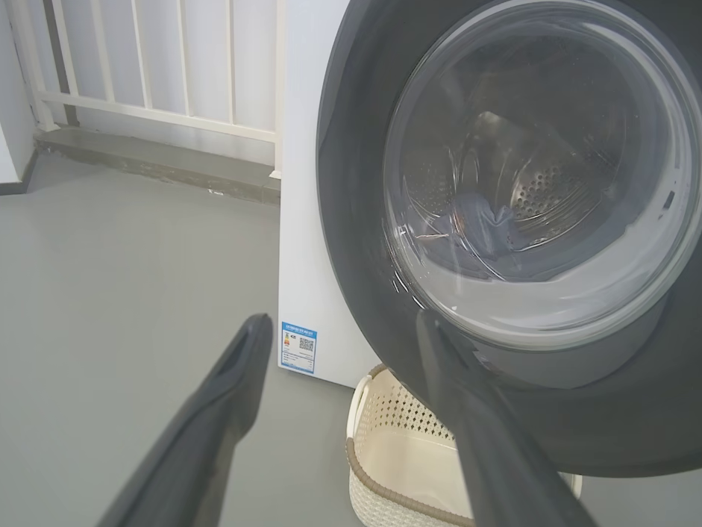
* **farther from viewpoint the white railing at pixel x=184, y=70 vs the surface at x=440, y=54:** the white railing at pixel x=184, y=70
* **lens-to-surface at x=22, y=97 distance:** 130.6 centimeters
* **sensor-to-surface at x=119, y=248 distance:** 101.0 centimeters
* **distance camera to the surface at x=434, y=106:** 42.7 centimeters
* **further back: the surface at x=92, y=116 or the surface at x=90, y=42:** the surface at x=92, y=116
* **estimated depth of the surface at x=342, y=321:** 59.6 centimeters
* **measured distance the white railing at pixel x=184, y=70 to the surface at x=119, y=248:** 65.7 centimeters
